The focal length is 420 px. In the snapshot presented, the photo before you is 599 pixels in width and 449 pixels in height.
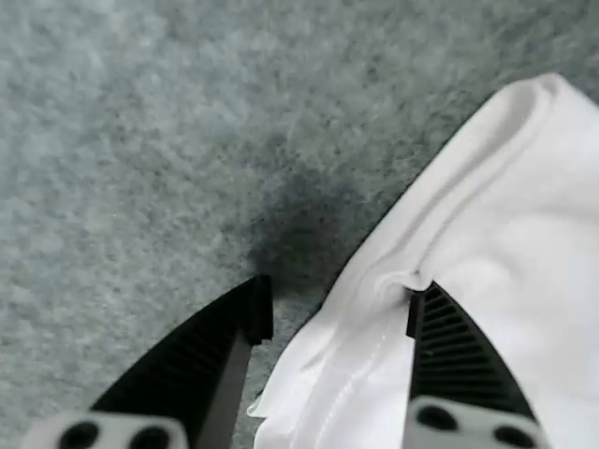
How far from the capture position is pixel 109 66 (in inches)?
3.30

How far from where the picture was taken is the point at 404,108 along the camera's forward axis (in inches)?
3.61

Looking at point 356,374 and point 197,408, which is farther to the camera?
point 356,374

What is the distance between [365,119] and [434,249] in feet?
0.130

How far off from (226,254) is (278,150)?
33mm

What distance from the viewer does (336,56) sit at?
85 mm

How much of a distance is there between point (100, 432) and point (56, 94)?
0.064m

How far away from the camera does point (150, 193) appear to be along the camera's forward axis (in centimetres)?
10.0

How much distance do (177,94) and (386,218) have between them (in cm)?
5.7

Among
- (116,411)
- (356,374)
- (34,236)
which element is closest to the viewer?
(116,411)

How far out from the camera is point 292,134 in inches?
3.68

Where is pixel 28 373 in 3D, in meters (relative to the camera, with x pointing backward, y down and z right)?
(-0.133, 0.048, -0.081)

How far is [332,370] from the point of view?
133mm

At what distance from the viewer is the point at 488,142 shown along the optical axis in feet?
0.310

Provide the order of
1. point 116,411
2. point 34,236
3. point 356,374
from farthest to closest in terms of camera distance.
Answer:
point 356,374
point 34,236
point 116,411

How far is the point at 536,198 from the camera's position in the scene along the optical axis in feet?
0.334

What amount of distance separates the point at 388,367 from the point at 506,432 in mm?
59

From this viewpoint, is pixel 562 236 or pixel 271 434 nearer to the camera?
pixel 562 236

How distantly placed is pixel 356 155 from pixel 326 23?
0.094 ft

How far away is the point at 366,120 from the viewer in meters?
0.092

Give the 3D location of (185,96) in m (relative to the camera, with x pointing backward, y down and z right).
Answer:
(-0.088, -0.025, -0.021)

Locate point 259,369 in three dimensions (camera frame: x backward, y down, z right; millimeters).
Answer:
(-137, 48, -9)

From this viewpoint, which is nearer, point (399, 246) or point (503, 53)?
point (503, 53)
